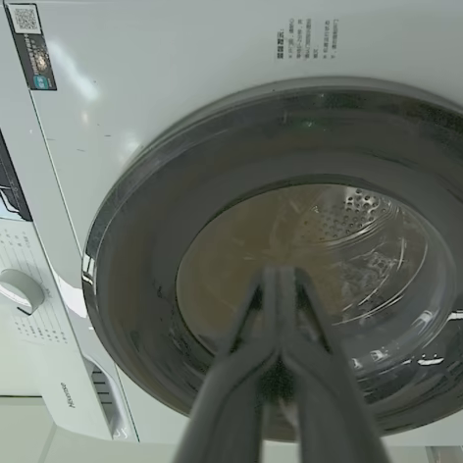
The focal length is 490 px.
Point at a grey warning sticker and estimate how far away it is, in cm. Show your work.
Location: (304, 34)
Edge pixels: (276, 39), (337, 39)
Size in the image = 337 − 276 = 61 px
Real size ≈ 4.8 cm
Distance = focal length × real size / size in the image = 490 × 4.8 / 61 = 38.6 cm
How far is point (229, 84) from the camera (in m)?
0.399
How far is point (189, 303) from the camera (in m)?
0.564
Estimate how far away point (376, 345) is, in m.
0.644
